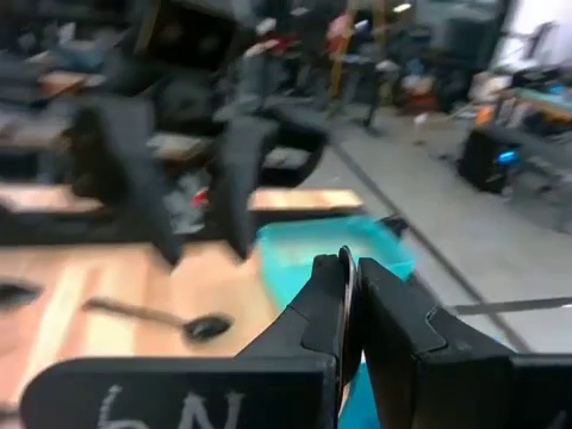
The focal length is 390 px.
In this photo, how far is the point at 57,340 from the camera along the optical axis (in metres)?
0.41

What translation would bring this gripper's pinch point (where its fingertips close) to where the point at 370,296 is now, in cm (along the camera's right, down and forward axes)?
(-0.2, 0.0, -2.4)

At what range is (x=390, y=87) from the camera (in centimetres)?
446.5

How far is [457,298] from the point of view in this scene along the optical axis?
6.209 ft

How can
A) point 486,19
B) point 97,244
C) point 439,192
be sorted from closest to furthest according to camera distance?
point 97,244 < point 439,192 < point 486,19

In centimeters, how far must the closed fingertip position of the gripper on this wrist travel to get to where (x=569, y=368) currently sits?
7.6

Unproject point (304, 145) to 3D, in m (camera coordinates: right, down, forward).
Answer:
(0.012, -0.043, 0.243)

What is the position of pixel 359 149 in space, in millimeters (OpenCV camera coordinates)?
(756, -667, 3917)

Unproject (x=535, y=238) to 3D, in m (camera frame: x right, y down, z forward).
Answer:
(1.761, 0.172, 2.571)

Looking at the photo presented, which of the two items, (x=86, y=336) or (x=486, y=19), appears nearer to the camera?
(x=86, y=336)

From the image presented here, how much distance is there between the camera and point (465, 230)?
8.432 feet

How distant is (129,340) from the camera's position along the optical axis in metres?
0.42

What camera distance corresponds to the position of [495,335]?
1669mm

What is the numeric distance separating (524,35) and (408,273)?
4.33m

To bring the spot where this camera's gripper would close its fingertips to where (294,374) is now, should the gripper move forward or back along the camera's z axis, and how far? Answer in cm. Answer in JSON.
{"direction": "back", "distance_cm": 7.3}

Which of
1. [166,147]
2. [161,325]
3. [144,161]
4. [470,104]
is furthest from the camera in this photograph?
[470,104]

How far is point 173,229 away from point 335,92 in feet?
14.73

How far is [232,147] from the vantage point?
201 mm

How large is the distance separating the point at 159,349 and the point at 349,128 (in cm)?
448.0

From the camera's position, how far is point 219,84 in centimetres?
22.1

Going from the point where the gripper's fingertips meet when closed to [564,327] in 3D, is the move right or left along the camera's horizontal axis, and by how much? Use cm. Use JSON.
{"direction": "right", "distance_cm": 133.4}

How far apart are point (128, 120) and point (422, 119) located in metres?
5.13

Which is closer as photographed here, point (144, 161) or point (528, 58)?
point (144, 161)

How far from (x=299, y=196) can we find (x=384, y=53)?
159.85 inches

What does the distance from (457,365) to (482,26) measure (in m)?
5.11

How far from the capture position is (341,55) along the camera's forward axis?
4170 mm

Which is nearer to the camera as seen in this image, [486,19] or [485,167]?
[485,167]
